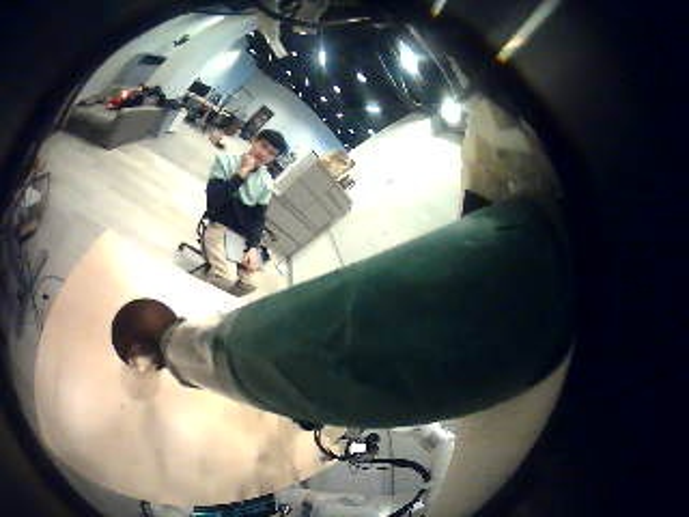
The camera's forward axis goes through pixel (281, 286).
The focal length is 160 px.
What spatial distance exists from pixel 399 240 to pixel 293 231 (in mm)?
1425

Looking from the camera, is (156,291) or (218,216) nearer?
(156,291)

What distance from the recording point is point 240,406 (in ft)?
1.440

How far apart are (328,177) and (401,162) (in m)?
1.206

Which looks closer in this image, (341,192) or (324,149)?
(341,192)

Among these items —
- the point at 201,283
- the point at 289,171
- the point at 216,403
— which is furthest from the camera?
the point at 289,171

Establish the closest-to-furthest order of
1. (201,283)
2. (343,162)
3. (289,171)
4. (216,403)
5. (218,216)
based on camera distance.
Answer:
(216,403) → (201,283) → (218,216) → (343,162) → (289,171)

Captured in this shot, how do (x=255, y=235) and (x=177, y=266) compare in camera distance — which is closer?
(x=255, y=235)

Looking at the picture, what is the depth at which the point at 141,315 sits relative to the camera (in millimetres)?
169

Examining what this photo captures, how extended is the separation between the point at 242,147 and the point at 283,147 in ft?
14.068

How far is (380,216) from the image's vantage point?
62.91 inches

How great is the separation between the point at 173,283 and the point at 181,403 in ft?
1.238

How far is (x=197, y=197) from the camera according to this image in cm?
181.1

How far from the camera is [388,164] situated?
1.751 m

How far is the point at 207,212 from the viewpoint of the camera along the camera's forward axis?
1.032 m

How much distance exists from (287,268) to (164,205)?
6.064ft

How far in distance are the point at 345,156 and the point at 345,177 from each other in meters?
0.295

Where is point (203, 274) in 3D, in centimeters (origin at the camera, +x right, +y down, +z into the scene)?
(-75.1, -11.3, 139.8)

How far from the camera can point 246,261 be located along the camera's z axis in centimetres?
104.5

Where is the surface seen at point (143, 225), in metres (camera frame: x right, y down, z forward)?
(-1.282, -0.562, 1.102)

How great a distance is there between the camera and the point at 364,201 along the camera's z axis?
1878mm

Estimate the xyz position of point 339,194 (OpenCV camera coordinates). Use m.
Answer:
(0.719, -1.207, 1.874)

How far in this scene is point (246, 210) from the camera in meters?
1.052
